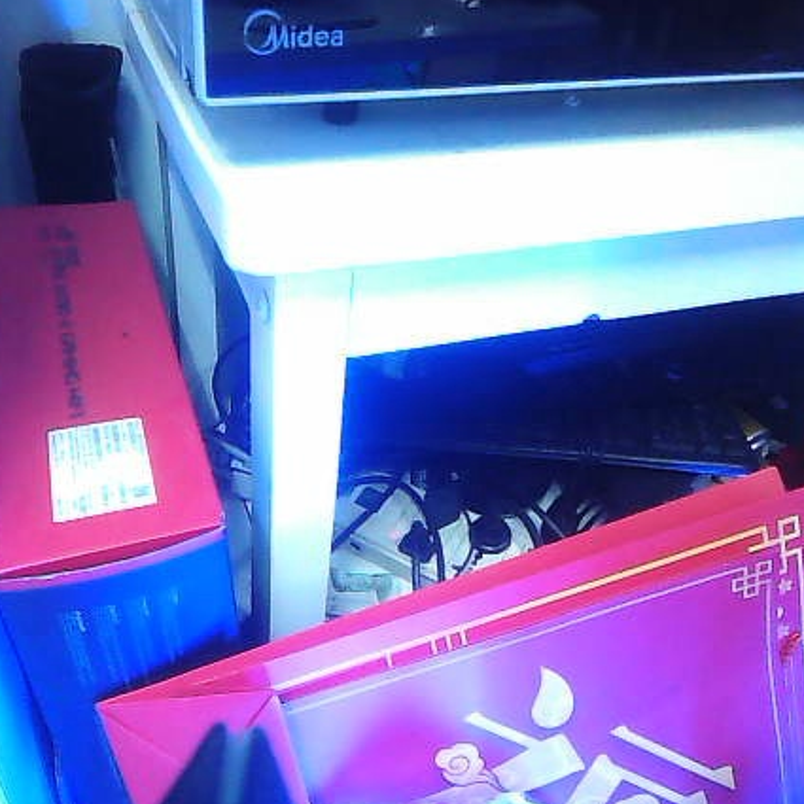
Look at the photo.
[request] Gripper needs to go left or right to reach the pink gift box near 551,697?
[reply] right
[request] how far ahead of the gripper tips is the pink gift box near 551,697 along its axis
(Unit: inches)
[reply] 10.8
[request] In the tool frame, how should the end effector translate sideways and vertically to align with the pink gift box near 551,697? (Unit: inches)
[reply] right 5.3 and down 11.8
